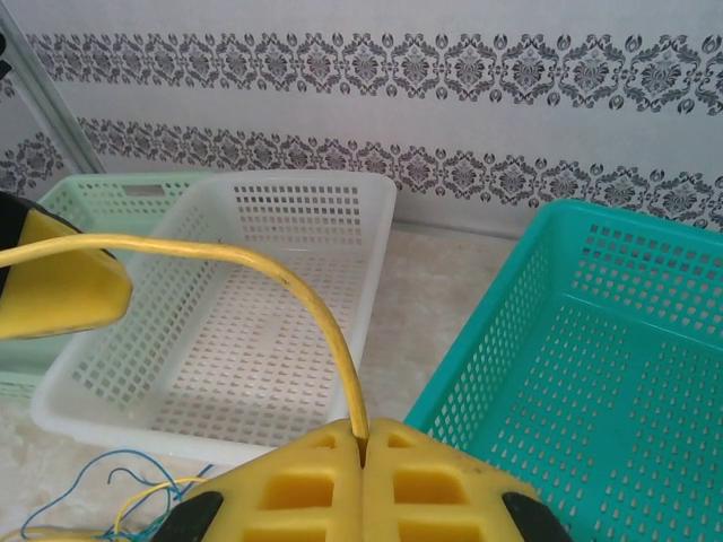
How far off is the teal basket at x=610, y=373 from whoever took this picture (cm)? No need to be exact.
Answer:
42 cm or so.
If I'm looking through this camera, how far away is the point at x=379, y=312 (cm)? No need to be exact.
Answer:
About 51 cm from the camera.
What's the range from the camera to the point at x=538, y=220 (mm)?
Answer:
The camera is 432 mm from the point at x=538, y=220.
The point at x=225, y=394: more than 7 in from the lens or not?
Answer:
yes
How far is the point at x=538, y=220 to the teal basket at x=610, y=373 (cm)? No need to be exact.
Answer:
Estimated: 16 cm.
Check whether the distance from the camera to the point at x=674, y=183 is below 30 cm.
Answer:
no
